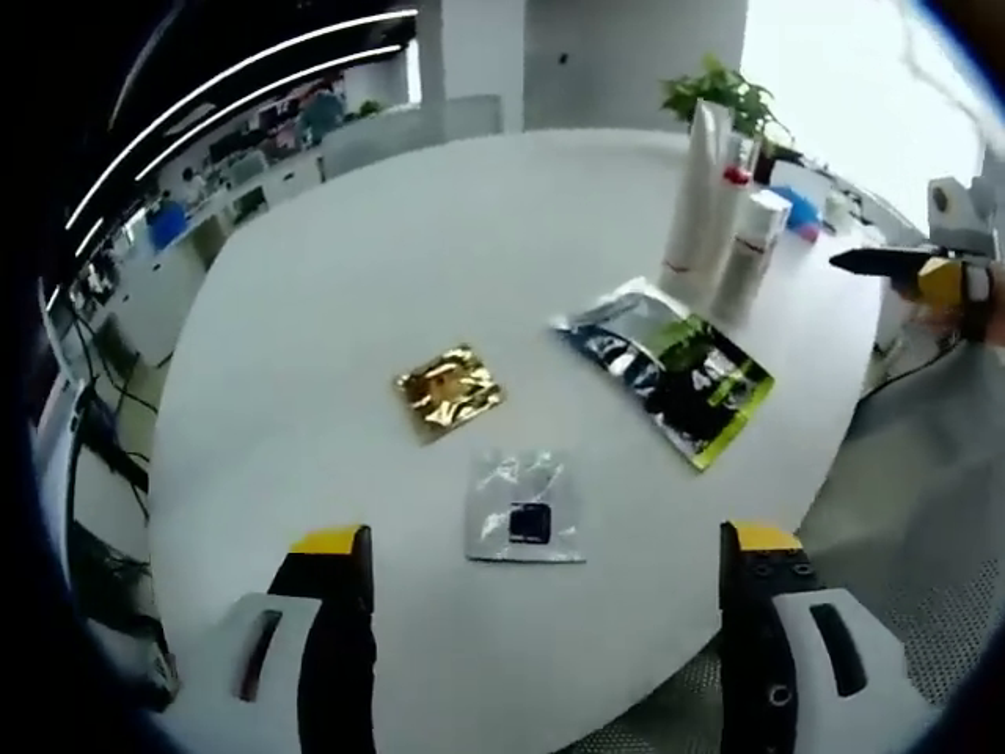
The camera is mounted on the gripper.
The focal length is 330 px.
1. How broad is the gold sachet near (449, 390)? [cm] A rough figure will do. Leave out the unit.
6
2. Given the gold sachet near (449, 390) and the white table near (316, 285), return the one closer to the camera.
gold sachet
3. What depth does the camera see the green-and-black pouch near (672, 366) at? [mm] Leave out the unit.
230
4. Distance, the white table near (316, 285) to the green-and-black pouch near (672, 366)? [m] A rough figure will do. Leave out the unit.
0.39
